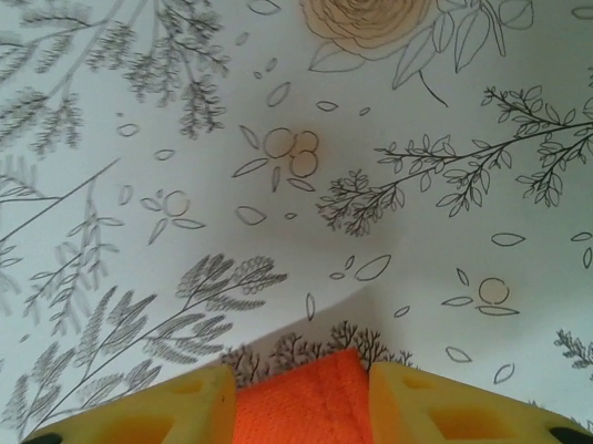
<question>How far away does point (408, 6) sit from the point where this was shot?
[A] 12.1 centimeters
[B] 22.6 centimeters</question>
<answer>A</answer>
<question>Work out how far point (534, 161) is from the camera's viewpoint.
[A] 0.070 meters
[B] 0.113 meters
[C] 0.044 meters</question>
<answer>B</answer>
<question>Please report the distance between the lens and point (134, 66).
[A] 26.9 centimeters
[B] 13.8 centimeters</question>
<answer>B</answer>
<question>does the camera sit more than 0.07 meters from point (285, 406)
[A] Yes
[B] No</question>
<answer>A</answer>
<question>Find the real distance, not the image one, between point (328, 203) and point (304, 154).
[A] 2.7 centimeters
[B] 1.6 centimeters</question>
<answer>B</answer>
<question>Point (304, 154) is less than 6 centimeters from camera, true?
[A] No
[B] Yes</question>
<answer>A</answer>
